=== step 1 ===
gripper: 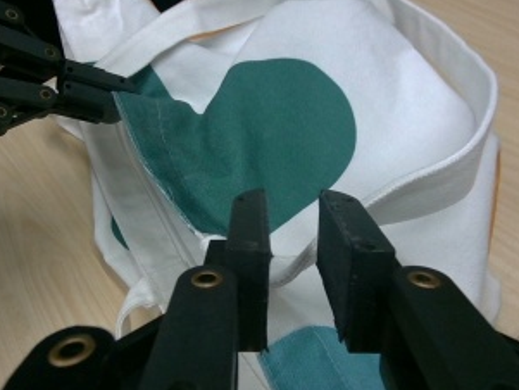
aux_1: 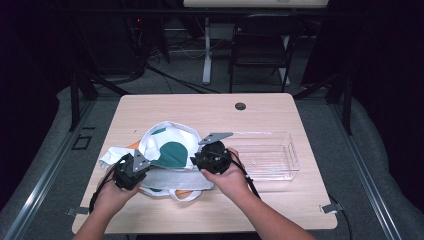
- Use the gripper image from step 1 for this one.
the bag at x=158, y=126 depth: 8 inches
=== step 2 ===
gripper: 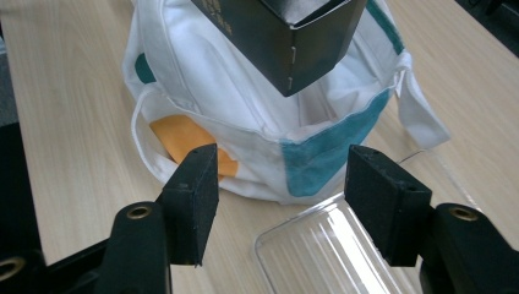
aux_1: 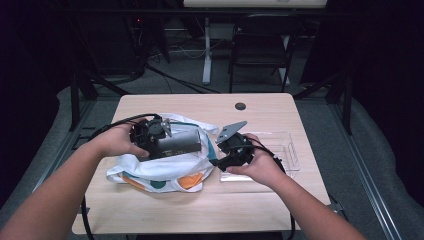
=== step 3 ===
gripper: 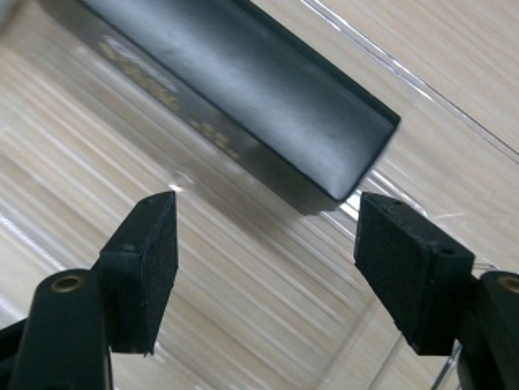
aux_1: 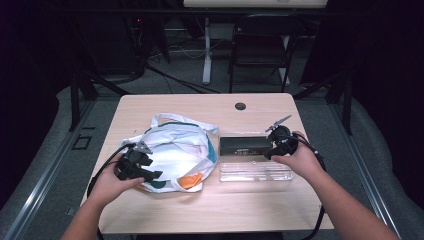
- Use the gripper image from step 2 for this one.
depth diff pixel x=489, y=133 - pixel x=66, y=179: 2 inches
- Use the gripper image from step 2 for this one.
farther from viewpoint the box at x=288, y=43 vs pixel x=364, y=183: the box at x=288, y=43
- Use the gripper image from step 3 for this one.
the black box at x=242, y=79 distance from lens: 6 inches
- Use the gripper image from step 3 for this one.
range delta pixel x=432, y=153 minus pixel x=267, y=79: 3 inches
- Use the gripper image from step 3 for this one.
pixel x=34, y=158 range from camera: 7 inches
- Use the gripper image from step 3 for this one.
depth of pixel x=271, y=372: 7 inches
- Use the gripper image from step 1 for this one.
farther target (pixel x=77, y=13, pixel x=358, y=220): pixel x=77, y=13
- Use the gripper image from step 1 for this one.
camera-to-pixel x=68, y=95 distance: 8 inches
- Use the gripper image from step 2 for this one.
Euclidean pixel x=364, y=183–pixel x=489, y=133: 13 inches
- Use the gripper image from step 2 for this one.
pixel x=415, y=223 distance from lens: 3 inches
